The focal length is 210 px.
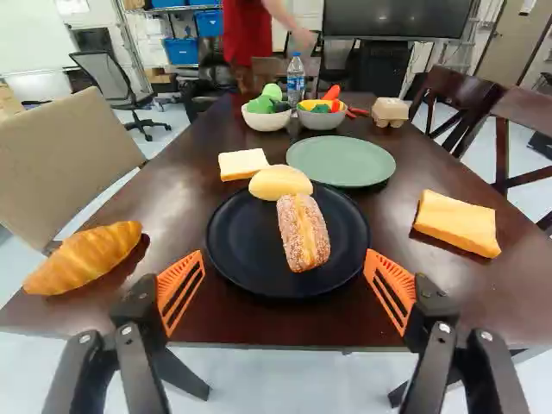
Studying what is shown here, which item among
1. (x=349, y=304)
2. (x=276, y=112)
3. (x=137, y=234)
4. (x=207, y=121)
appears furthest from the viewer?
(x=207, y=121)

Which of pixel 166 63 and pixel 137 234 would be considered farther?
pixel 166 63

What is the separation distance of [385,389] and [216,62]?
3.310m

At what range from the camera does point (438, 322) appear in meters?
0.107

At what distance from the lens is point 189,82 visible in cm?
240.9

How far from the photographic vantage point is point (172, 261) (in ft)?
0.969

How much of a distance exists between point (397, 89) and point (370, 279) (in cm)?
359.4

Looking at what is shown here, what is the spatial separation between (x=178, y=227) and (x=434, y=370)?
0.359 metres

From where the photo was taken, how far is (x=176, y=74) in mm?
3115

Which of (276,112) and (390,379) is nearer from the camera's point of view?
(276,112)

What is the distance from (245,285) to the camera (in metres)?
0.249

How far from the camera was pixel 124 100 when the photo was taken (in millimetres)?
2235

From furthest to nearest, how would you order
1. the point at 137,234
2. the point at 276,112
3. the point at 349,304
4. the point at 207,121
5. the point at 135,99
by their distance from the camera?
the point at 135,99 > the point at 207,121 > the point at 276,112 > the point at 137,234 > the point at 349,304

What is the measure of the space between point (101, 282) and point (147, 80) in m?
4.098

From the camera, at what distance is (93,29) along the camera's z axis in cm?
308.5

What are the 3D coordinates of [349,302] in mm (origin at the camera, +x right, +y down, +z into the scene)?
(79, 105, 250)

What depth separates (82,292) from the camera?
0.257 m

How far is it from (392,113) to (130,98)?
8.966ft

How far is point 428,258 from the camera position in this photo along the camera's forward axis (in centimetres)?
29.7

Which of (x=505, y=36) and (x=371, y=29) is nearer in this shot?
(x=371, y=29)

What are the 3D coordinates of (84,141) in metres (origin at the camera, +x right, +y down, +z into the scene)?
(-0.618, -0.227, 0.622)

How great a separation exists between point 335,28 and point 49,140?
10.246 ft

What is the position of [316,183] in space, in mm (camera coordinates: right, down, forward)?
(65, -65, 416)
